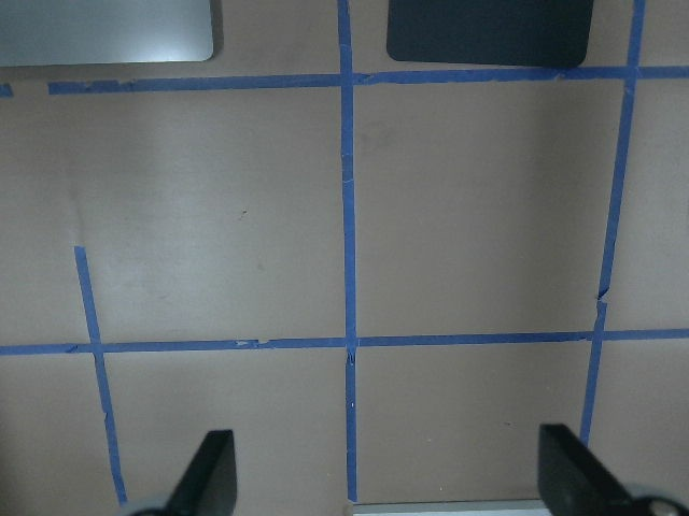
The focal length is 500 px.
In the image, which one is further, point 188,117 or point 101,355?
point 101,355

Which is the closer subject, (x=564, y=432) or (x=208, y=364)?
(x=564, y=432)

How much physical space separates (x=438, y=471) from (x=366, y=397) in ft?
0.386

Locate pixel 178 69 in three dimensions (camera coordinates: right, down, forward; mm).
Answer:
(-144, -155, 415)

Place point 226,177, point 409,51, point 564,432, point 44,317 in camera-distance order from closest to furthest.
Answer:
point 564,432, point 409,51, point 226,177, point 44,317

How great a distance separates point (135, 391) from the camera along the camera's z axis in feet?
1.631

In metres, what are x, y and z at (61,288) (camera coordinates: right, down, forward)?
(-0.272, 0.032, 0.467)

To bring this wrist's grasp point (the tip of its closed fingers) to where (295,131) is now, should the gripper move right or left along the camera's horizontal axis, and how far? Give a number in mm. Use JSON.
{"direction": "left", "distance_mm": 59}

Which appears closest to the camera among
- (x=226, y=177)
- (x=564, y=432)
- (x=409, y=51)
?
(x=564, y=432)

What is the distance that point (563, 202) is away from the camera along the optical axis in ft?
1.465

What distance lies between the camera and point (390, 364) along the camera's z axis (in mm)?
490

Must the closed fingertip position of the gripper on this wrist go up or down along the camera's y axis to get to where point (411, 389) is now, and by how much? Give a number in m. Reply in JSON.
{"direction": "down", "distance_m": 0.075}

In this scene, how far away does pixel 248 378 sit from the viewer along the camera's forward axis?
49.3 cm

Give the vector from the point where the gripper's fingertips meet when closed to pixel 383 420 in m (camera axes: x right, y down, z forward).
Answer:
(0.023, 0.110, 0.348)

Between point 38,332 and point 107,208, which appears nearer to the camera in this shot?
point 107,208

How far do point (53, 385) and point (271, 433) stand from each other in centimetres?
22.3

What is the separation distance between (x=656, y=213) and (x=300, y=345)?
35.1 cm

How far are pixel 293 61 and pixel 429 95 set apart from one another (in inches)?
4.61

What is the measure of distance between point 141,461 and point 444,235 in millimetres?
389

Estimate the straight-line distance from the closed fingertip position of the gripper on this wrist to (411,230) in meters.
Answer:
0.308

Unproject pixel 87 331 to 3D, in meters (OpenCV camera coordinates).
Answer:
(-0.254, 0.074, 0.479)

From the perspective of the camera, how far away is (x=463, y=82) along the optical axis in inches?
16.47

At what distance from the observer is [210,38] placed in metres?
0.404

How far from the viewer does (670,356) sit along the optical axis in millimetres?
490

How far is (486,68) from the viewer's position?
16.39 inches

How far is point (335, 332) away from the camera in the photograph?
1.577ft

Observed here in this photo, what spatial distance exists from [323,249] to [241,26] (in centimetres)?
20.0
